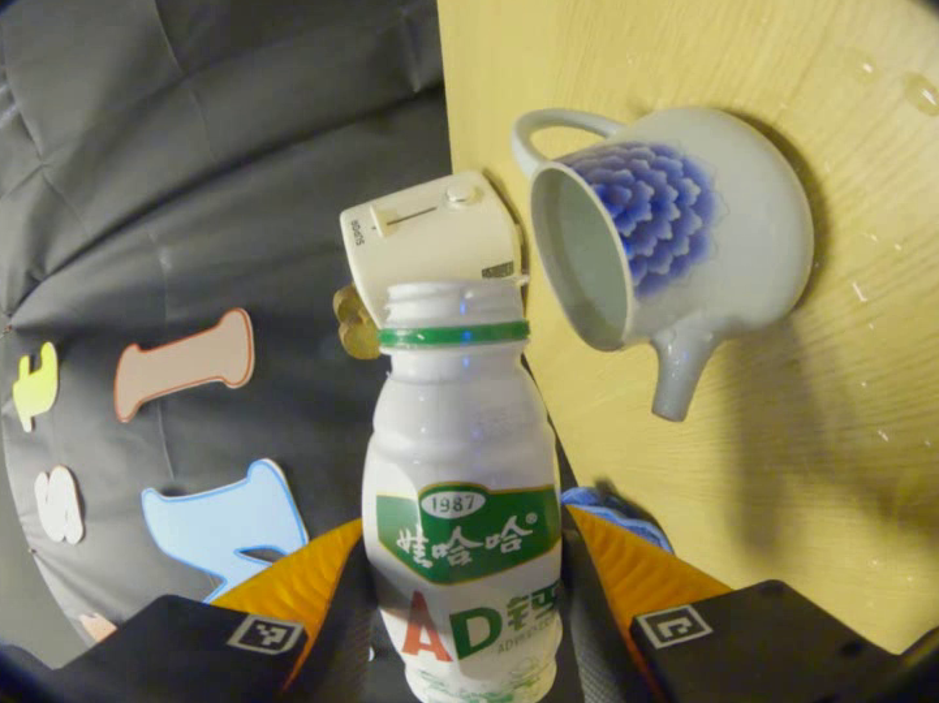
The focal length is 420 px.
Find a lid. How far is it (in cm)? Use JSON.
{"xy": [456, 310], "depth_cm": 9.9}
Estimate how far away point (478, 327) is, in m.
0.099
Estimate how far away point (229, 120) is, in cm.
57.2
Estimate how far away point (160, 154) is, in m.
0.567
